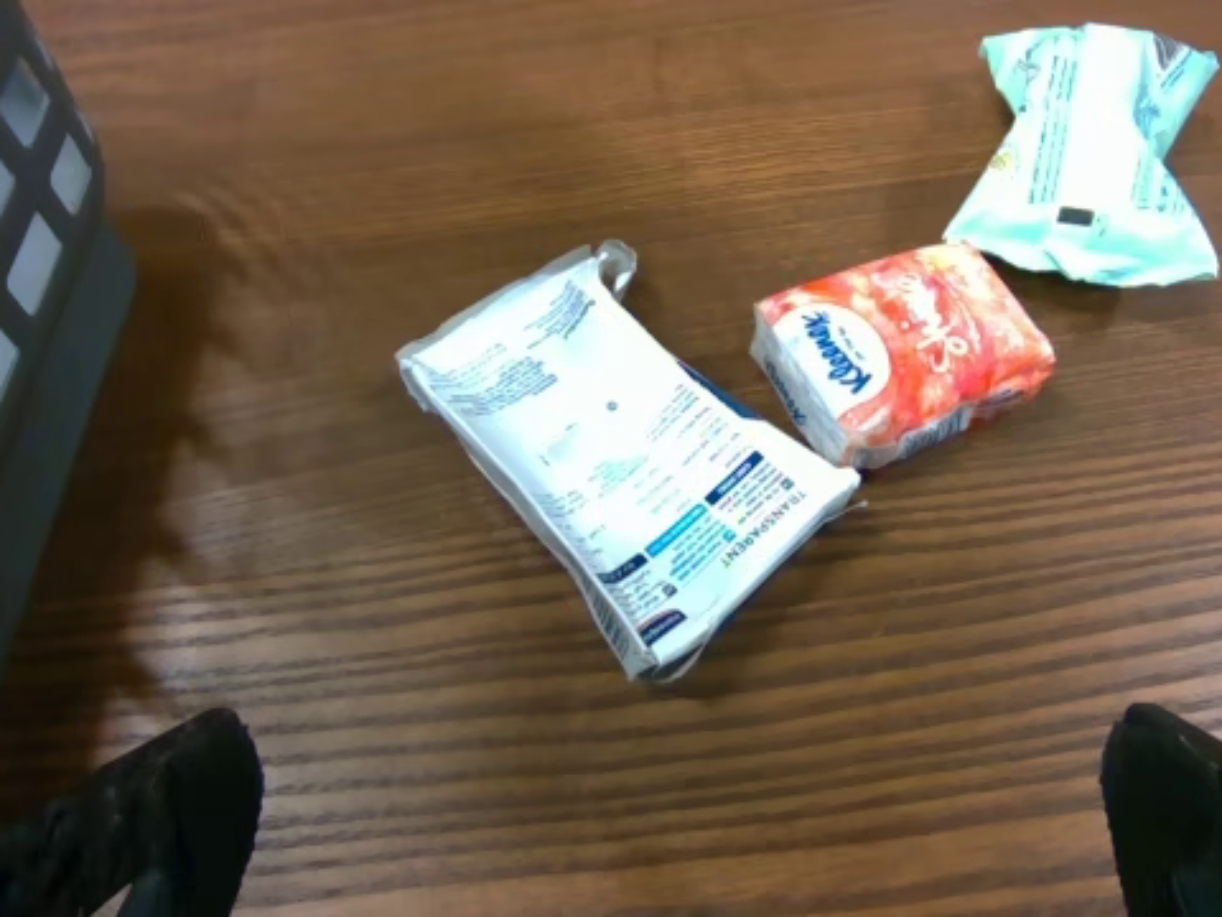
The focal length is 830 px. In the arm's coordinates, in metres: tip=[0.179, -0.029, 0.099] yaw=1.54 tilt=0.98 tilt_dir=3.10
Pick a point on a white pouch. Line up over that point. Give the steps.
White pouch: at (670, 495)
Going straight down, the gripper lands at: (676, 846)
Error right in the image ≈ -0.002 m
Error up in the image ≈ 0.080 m
Image right, in the arm's axes = (cos(yaw), sin(yaw)) = (cos(1.54), sin(1.54)) = (0.031, 1.000)
Image up, in the arm's axes = (-sin(yaw), cos(yaw)) = (-1.000, 0.031)
Move = error right × image right + error up × image up = -0.002 × (0.031, 1.000) + 0.080 × (-1.000, 0.031) = (-0.080, 0.000) m
Goal = tip + move = (0.179, -0.029) + (-0.080, 0.000) = (0.099, -0.029) m
Distance to move = √((-0.080)² + 0.000²) = 0.080 m
Lined up to begin with (within 0.02 m)? 0.080 ≥ 0.02, so no
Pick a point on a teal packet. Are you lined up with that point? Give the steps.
Teal packet: at (1078, 207)
Going straight down, the gripper lands at: (676, 846)
Error right in the image ≈ 0.129 m
Error up in the image ≈ 0.189 m
Image right, in the arm's axes = (cos(yaw), sin(yaw)) = (cos(1.54), sin(1.54)) = (0.031, 1.000)
Image up, in the arm's axes = (-sin(yaw), cos(yaw)) = (-1.000, 0.031)
Move = error right × image right + error up × image up = 0.129 × (0.031, 1.000) + 0.189 × (-1.000, 0.031) = (-0.185, 0.135) m
Goal = tip + move = (0.179, -0.029) + (-0.185, 0.135) = (-0.006, 0.106) m
Distance to move = √((-0.185)² + 0.135²) = 0.229 m
Lined up (within 0.02 m)? 0.229 ≥ 0.02, so no
